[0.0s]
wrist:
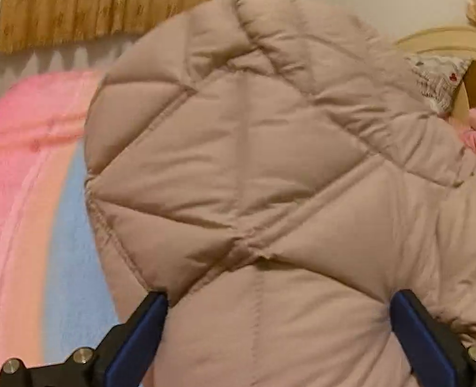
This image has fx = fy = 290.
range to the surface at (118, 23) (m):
1.45
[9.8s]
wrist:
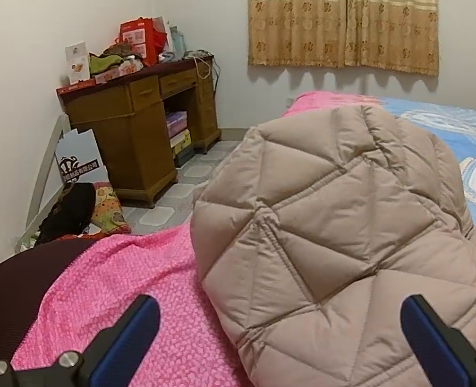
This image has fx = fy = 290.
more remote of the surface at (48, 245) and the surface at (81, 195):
surface at (81, 195)
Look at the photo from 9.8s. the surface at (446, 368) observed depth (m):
0.06
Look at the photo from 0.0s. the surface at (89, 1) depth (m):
1.30
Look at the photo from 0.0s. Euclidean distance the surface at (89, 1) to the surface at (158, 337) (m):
1.93
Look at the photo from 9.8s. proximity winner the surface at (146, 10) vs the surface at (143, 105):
surface at (143, 105)
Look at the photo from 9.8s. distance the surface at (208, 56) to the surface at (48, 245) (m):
2.04
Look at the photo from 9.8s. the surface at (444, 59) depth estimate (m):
1.55
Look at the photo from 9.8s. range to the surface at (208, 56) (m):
2.05
